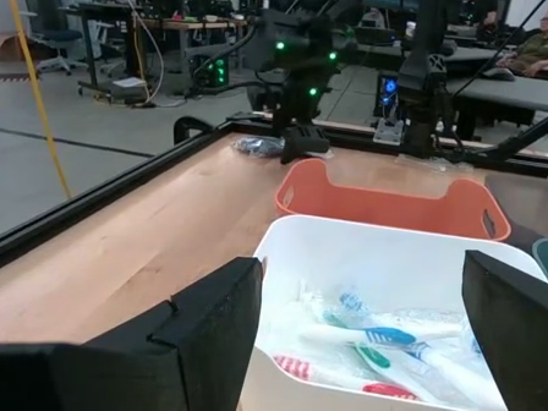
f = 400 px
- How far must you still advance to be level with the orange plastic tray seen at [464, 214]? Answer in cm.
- Counting only the direction the gripper points, the orange plastic tray seen at [464, 214] is ahead of the jaw tips by 30.0 cm.
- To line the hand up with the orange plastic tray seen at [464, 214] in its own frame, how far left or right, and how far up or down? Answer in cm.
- The sideways and vertical offset from the gripper's axis to the orange plastic tray seen at [464, 214] is 13.9 cm to the right and 11.0 cm down.
